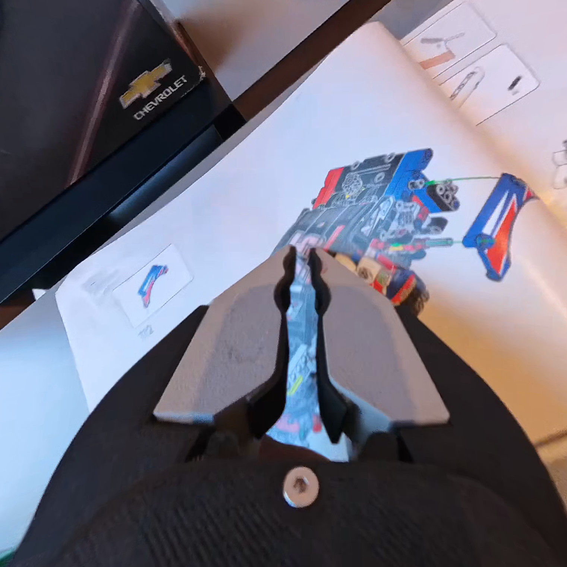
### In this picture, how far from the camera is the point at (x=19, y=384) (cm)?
It's 24.9 centimetres away.

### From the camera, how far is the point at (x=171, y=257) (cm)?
Around 19.6 centimetres.

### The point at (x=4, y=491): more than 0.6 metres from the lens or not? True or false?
false

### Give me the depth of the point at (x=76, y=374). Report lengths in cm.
I'd say 22.9 centimetres.

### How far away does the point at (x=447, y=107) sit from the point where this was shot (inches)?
It's roughly 5.2 inches from the lens.

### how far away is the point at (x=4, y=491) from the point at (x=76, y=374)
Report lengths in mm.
That's roughly 107 millimetres.

